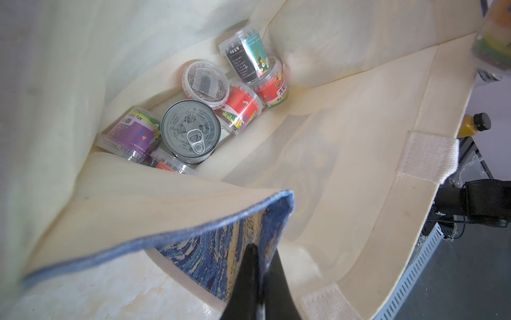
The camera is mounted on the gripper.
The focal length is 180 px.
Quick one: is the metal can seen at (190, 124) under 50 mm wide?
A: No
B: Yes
A
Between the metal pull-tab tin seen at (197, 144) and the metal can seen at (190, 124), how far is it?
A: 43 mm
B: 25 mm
B
